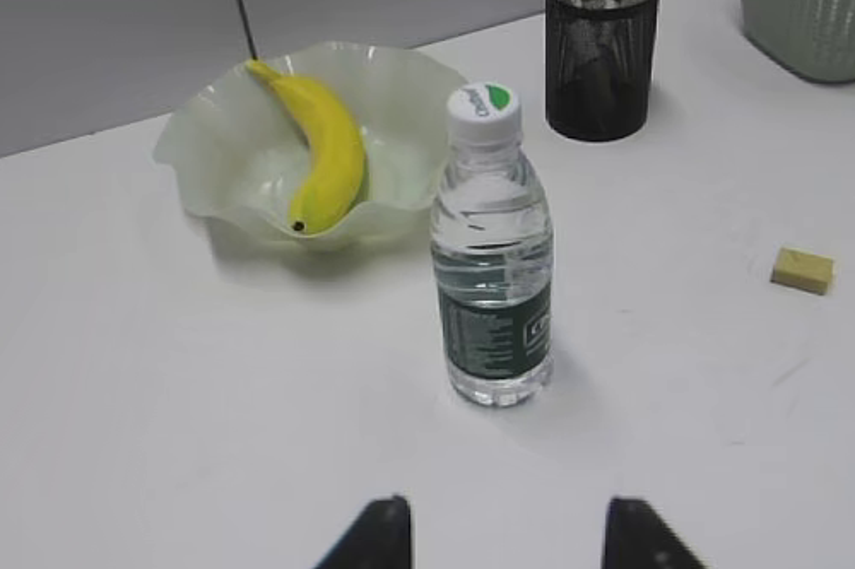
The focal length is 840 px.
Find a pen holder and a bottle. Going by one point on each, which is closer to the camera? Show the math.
Pen holder: pixel (597, 43), depth ≈ 57.1 cm
Bottle: pixel (491, 217), depth ≈ 36.8 cm
Compare the depths: 36.8 < 57.1
Answer: bottle
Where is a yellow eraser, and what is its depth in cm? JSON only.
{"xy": [802, 270], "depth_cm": 49.9}
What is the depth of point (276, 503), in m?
0.417
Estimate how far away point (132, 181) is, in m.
0.613
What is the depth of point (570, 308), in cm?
50.2
